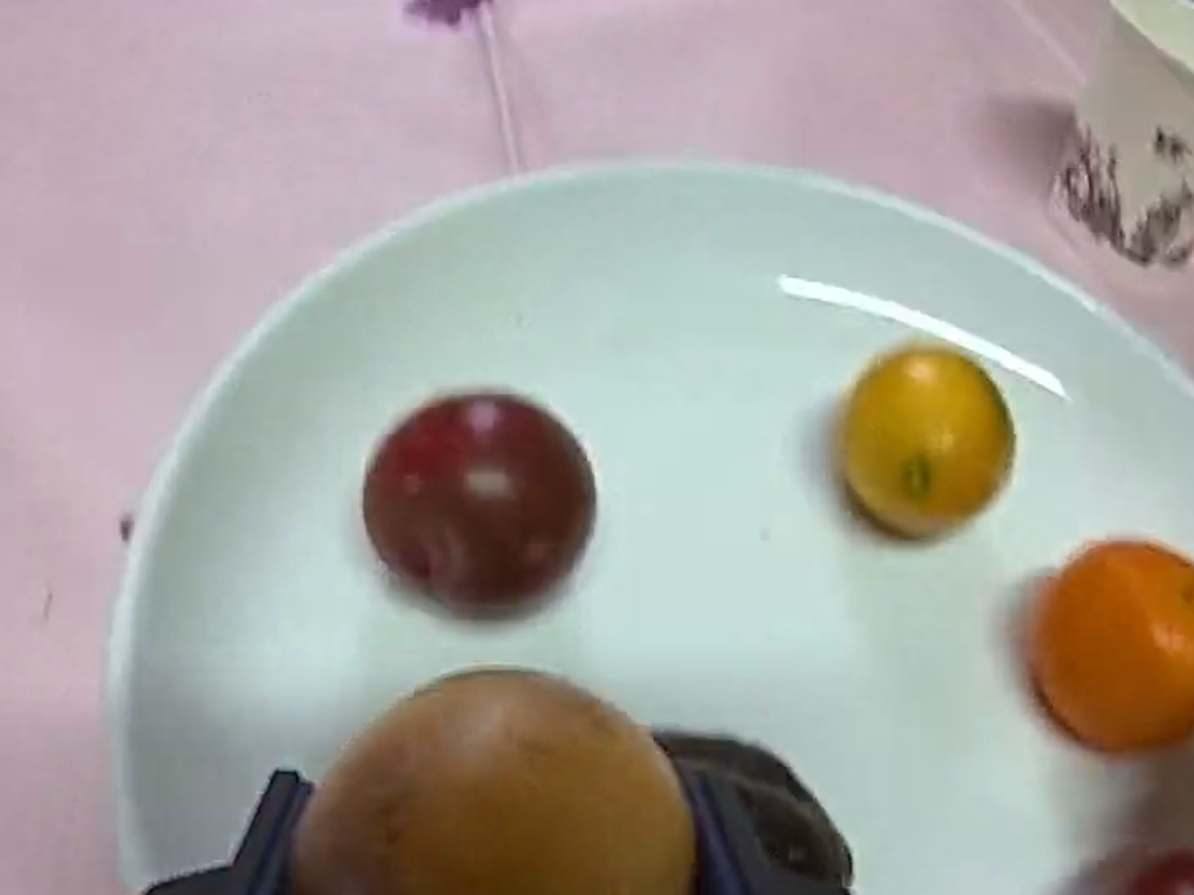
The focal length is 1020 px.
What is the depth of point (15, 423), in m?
0.207
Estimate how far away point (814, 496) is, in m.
0.214
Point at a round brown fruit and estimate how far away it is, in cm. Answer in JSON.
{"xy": [498, 854], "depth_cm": 9.0}
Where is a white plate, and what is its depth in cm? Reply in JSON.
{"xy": [692, 320], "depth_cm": 23.1}
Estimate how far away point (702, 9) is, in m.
0.325
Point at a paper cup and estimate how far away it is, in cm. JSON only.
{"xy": [1181, 110], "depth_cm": 22.6}
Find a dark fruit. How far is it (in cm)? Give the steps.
Location: (479, 493)
Edge pixels: (387, 434), (573, 566)
Size in pixels = √((573 − 387)² + (566 − 434)²) = 228 px
Actual size ≈ 3.9 cm
Depth = focal length × actual size ÷ size in pixels = 1020 × 3.9 ÷ 228 = 17.4 cm
